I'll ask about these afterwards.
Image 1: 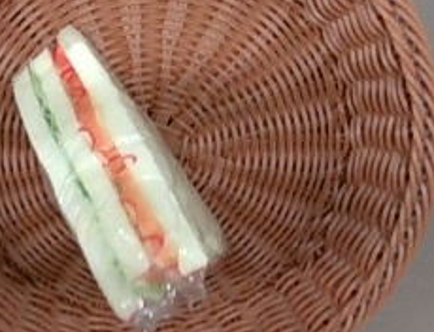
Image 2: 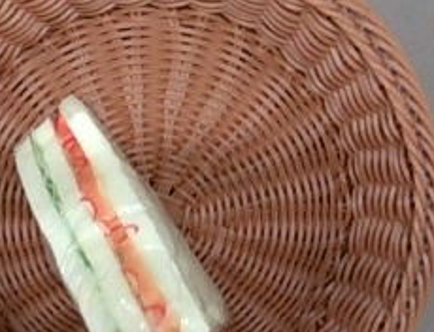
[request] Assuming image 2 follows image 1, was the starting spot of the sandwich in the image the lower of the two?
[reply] No
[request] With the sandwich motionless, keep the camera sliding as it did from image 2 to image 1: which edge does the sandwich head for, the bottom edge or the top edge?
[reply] The top edge
